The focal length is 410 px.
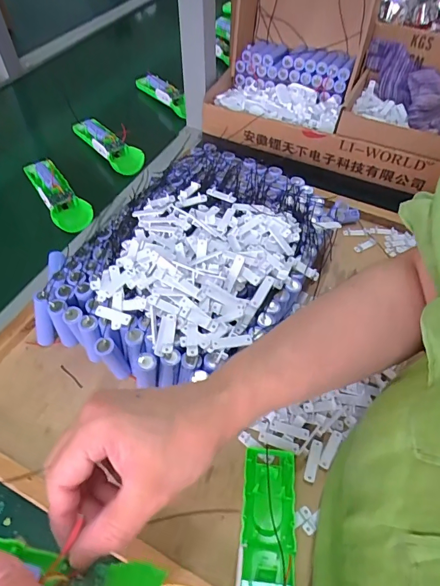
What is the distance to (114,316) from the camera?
378mm

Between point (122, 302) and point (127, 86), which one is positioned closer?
point (122, 302)

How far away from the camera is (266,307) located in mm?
399

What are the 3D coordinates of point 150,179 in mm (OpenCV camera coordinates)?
(-89, -144, 519)

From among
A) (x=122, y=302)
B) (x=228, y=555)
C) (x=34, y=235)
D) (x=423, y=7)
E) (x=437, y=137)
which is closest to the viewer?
(x=228, y=555)

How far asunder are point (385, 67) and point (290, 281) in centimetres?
50.7

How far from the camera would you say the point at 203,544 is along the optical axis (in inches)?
12.95

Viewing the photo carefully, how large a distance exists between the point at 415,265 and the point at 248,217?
196 millimetres

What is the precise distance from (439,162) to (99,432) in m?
0.550

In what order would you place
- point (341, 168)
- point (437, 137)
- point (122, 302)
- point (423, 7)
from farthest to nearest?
point (423, 7) > point (341, 168) > point (437, 137) > point (122, 302)

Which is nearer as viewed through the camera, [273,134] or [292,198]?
[292,198]

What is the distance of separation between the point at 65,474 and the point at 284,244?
11.75 inches

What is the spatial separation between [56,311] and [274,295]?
21.4 cm

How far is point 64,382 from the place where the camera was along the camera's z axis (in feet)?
1.367

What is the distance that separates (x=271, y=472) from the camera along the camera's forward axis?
347 millimetres

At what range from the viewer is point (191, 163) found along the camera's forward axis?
0.550 m

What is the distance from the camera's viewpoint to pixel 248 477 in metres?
0.348

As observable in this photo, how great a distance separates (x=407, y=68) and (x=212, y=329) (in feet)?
1.892

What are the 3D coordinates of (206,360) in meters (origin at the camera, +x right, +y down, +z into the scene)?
(-0.012, 0.060, 0.366)

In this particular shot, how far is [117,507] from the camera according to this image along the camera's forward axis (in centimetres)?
21.5

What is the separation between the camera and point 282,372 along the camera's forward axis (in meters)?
0.263

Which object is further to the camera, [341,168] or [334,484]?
[341,168]

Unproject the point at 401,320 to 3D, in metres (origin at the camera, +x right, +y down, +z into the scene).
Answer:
(0.129, 0.020, 0.291)
